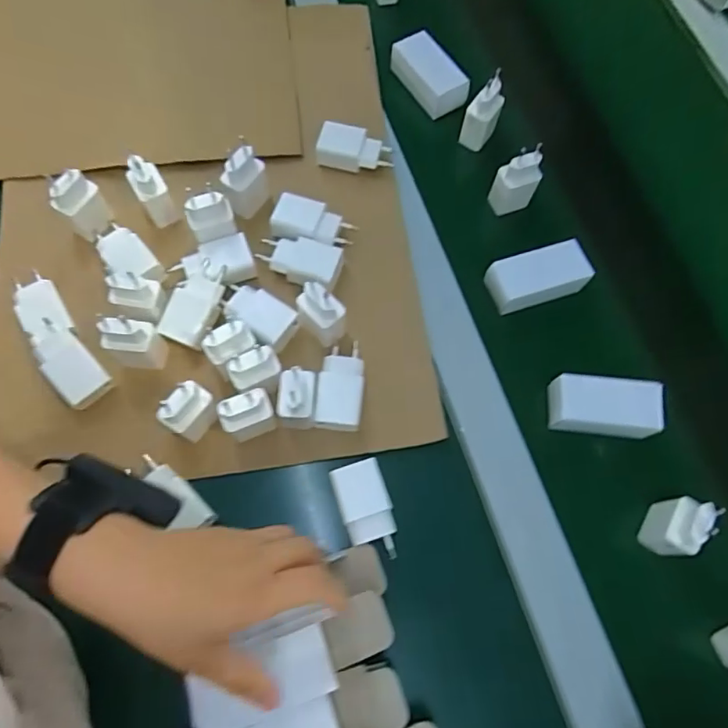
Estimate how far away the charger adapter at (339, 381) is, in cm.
46.9
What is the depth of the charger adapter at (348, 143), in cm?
55.3
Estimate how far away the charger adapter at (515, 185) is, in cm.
54.3
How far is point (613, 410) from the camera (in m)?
0.466
